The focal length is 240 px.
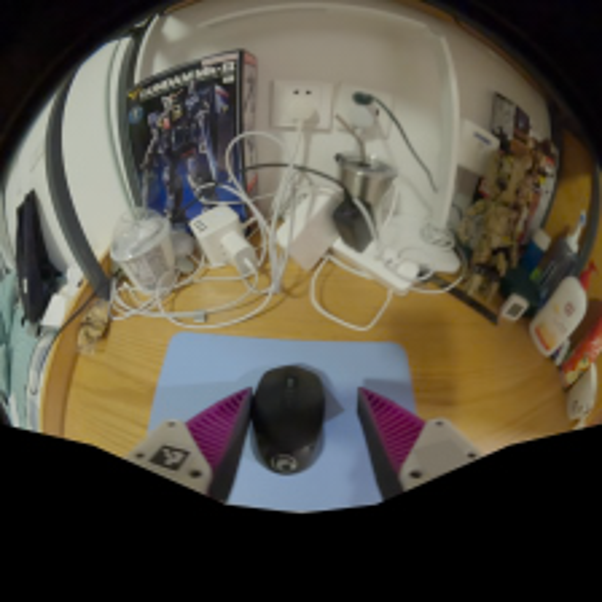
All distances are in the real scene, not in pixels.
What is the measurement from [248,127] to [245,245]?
7.04 inches

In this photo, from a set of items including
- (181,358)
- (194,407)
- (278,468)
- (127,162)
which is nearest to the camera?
(278,468)

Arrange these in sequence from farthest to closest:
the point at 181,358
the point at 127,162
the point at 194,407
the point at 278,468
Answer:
the point at 127,162, the point at 181,358, the point at 194,407, the point at 278,468

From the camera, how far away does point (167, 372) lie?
0.21 meters

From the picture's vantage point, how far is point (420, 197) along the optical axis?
1.197 feet

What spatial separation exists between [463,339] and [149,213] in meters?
0.47

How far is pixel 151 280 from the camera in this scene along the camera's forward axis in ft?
0.86

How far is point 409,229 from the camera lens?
14.41 inches

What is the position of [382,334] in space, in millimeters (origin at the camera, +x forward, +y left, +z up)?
(256, -93, -39)

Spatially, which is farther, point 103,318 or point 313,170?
point 103,318

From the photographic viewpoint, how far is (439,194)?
0.30m

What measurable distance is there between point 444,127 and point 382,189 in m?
0.16

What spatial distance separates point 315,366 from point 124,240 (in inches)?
10.92

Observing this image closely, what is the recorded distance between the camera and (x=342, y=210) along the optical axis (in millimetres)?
252

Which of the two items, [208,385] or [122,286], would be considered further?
[122,286]

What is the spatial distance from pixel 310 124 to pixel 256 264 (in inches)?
9.09

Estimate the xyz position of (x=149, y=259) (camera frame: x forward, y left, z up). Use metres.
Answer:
(0.240, 0.186, 0.050)

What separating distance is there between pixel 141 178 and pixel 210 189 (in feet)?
0.43

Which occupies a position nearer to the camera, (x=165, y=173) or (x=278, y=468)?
(x=278, y=468)

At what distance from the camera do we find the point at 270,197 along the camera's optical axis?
0.38 metres

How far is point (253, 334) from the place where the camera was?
25.2 centimetres

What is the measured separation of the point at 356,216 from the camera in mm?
249

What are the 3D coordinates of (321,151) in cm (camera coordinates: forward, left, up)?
(32.1, -3.1, 23.7)
